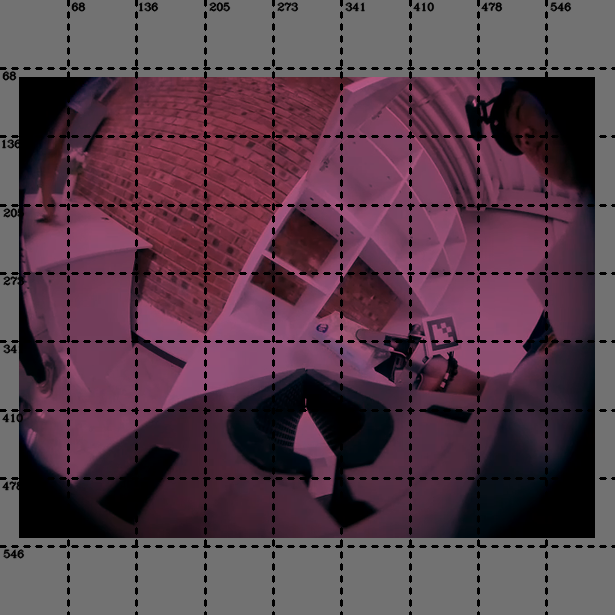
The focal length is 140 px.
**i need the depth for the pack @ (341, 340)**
The camera is separated from the pack @ (341, 340) by 0.263 metres.

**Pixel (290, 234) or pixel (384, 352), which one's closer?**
Of pixel (384, 352) and pixel (290, 234), the lower depth value goes to pixel (384, 352).

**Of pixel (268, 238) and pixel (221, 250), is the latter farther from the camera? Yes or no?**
yes

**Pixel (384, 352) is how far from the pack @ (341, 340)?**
Straight-line distance, the pack @ (341, 340) to pixel (384, 352): 0.092 metres.

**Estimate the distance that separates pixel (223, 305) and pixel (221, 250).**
Going straight from pixel (223, 305) to pixel (221, 250) covers 0.306 metres.

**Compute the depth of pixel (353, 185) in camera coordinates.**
In camera coordinates, pixel (353, 185) has a depth of 0.548 metres.

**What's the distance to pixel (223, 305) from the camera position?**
From the viewpoint of this photo, pixel (223, 305) is 0.717 metres away.

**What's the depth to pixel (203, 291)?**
Pixel (203, 291) appears at a camera distance of 0.656 metres.

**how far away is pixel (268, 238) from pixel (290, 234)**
In the real scene, pixel (290, 234) and pixel (268, 238) are separated by 0.334 metres, point to point.

